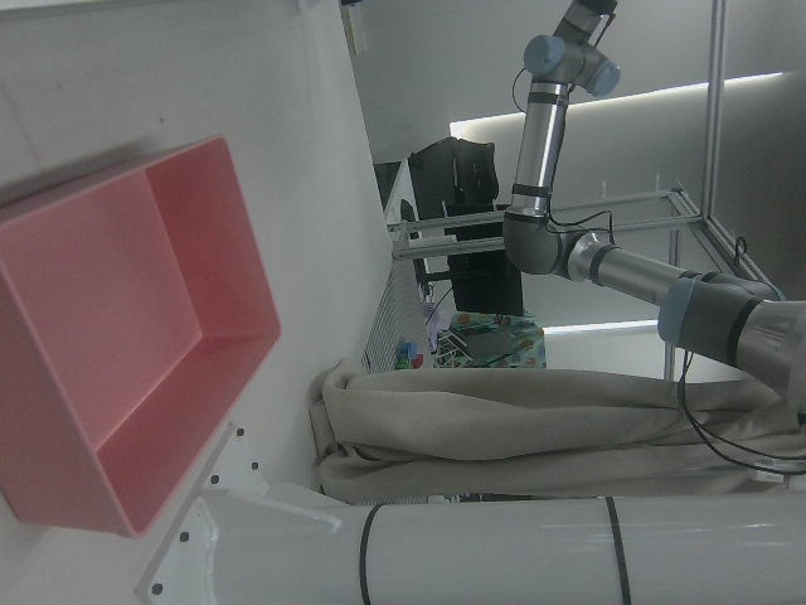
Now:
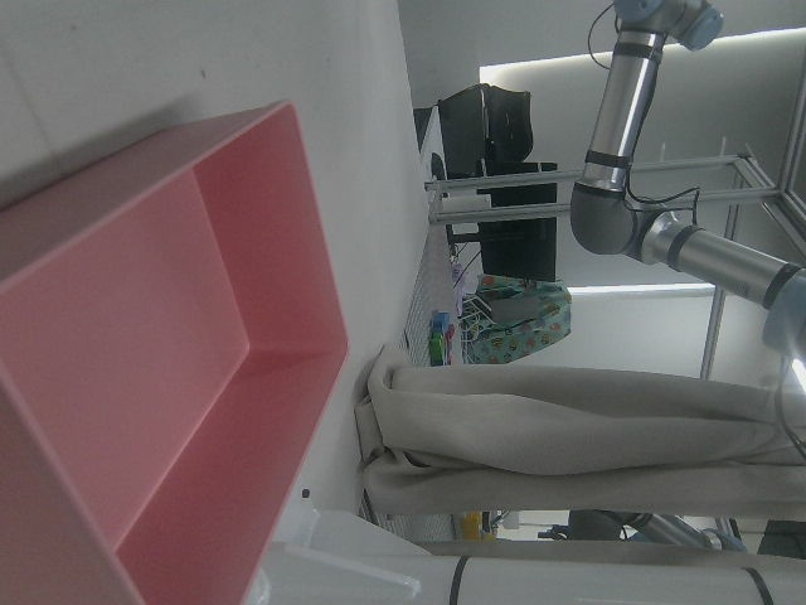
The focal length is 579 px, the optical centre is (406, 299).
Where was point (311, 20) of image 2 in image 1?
[262, 81]
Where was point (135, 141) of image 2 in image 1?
[104, 167]
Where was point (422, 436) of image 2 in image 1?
[367, 430]
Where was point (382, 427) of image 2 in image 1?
[333, 425]
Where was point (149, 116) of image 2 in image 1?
[116, 149]
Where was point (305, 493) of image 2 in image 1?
[254, 465]
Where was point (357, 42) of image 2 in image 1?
[309, 98]
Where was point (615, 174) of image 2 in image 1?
[537, 202]
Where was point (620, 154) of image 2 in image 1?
[540, 185]
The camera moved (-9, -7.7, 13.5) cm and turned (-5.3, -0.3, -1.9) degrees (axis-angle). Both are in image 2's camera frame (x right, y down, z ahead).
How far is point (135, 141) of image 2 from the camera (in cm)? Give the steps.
In image 1: (104, 167)
Lens distortion: small
With the camera's turn undone = (104, 167) rotated by (5.3, 0.3, 1.9) degrees = (105, 99)
Shift in y = 99 − 141 = -42 px
Pixels from centre = 99 − 299 = -200 px
Depth = (focal length × move down − pixels from centre × move ahead) ÷ shift = (579 × (-7.7) − (-200) × 13.5) ÷ (-42) = (-4458.3 − (-2700)) ÷ (-42) = -1758.3 ÷ (-42) = 41.9 cm
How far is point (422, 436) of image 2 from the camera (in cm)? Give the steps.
In image 1: (367, 430)
Lens distortion: small
With the camera's turn undone = (367, 430) rotated by (5.3, 0.3, 1.9) degrees = (367, 373)
Shift in y = 373 − 436 = -63 px
Pixels from centre = 373 − 299 = 74 px
Depth = (focal length × move down − pixels from centre × move ahead) ÷ shift = (579 × (-7.7) − 74 × 13.5) ÷ (-63) = (-4458.3 − 999) ÷ (-63) = -5457.3 ÷ (-63) = 86.6 cm
